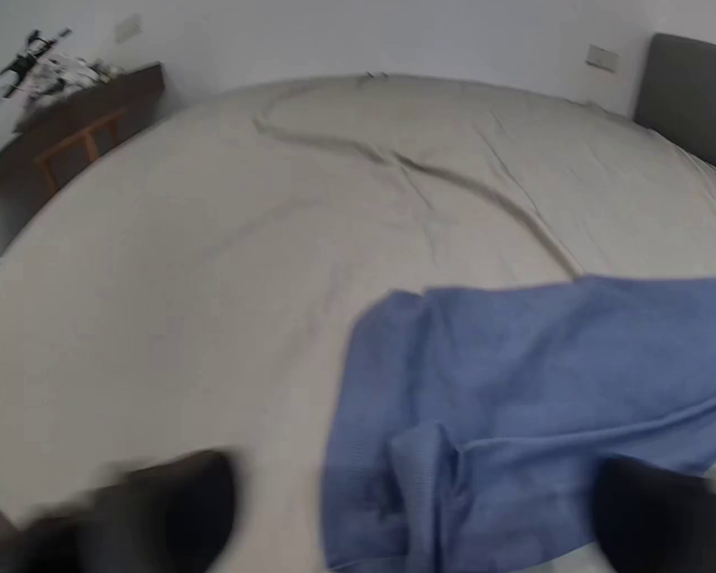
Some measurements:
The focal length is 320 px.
Let me know the depth of point column 511, row 271. Tell me briefly. Answer: The camera sees point column 511, row 271 at a depth of 227 millimetres.
i need the depth for point column 248, row 80
Tell me briefly. Answer: Measured from the camera, point column 248, row 80 is 1160 millimetres away.
Could you work out the distance between point column 340, row 515 and point column 511, row 271? Tell me briefly. Answer: Point column 340, row 515 and point column 511, row 271 are 205 millimetres apart.
